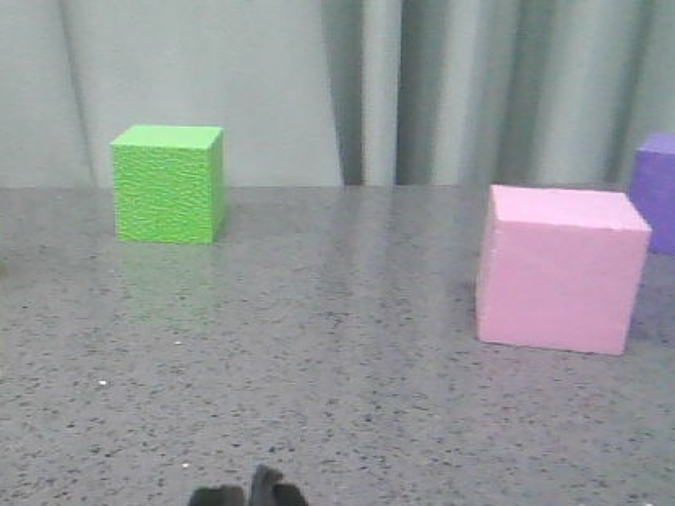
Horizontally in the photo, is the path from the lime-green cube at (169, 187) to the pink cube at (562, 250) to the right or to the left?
Right.
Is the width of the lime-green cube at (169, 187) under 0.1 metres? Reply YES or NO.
YES.
